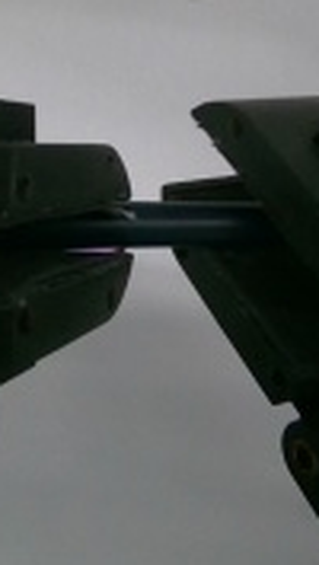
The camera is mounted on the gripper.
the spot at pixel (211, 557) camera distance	0.244 m.
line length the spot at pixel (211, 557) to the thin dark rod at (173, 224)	0.180 m.
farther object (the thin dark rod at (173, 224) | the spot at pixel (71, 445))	The spot at pixel (71, 445).
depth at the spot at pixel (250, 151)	0.103 m.
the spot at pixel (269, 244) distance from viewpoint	0.106 m.
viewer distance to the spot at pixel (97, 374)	0.227 m.
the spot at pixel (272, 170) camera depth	0.099 m.
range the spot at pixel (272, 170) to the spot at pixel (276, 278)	0.018 m.
